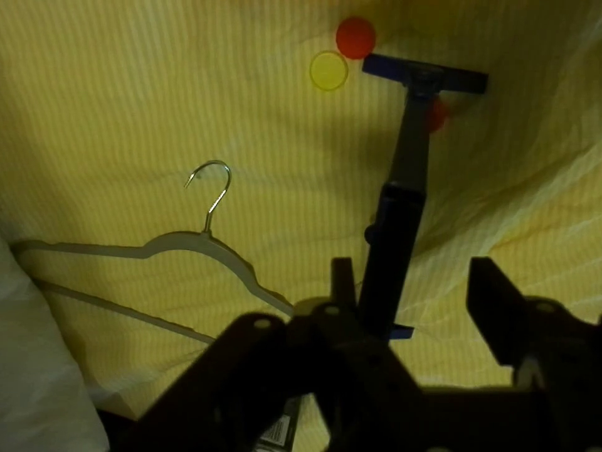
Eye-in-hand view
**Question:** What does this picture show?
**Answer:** A grey clothes hanger, a dark T-shaped tool and a few red and yellow discs lie on a yellow striped cloth, with dark gripper parts in the foreground.

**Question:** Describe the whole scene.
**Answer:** The view looks down on a wrinkled, yellow striped cloth in dim light. A grey hanger with a metal hook lies on the left, and a dark T-shaped tool lies to its right with red and yellow discs near its head. Black gripper parts cover much of the bottom, and a pale fabric shows in the lower left corner.

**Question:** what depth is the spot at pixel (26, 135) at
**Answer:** The camera is 45.1 cm from the spot at pixel (26, 135).

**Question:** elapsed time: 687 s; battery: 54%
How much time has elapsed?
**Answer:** 687 s

